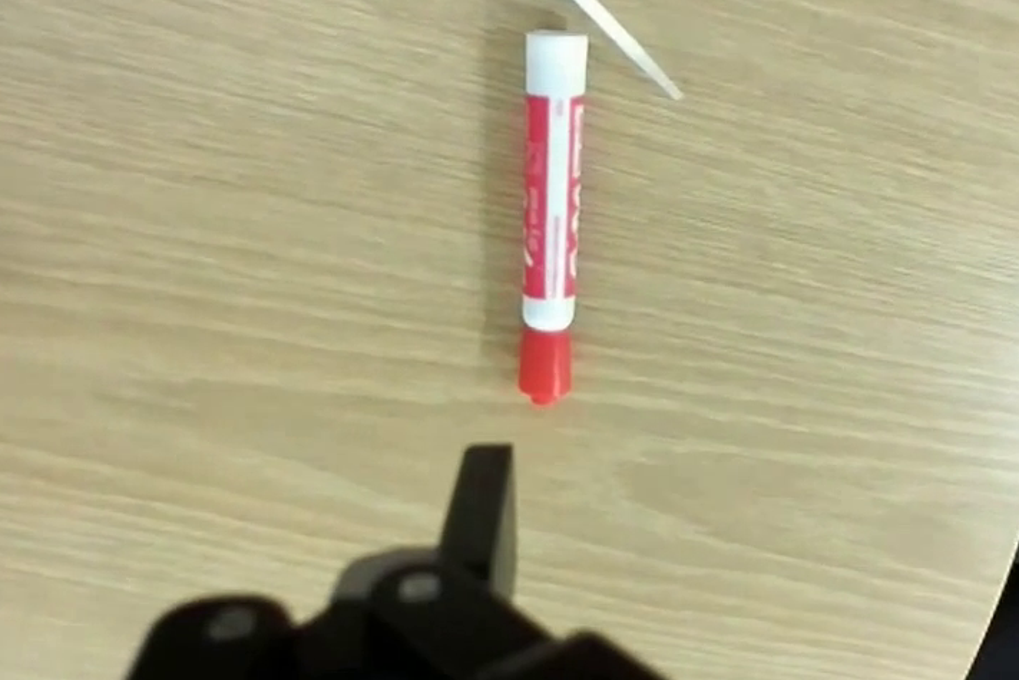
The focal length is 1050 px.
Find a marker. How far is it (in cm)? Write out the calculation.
Pixel: (553, 48)
Edges: (549, 404), (557, 32)
Size in the image = √((557 - 549)² + (404 - 32)²) = 372 px
Physical size ≈ 11.7 cm
Distance from the camera = focal length × physical size / size in the image = 1050 × 11.7 / 372 = 33.0 cm
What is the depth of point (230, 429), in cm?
35.4
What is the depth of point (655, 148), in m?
0.339
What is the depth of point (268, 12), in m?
0.308
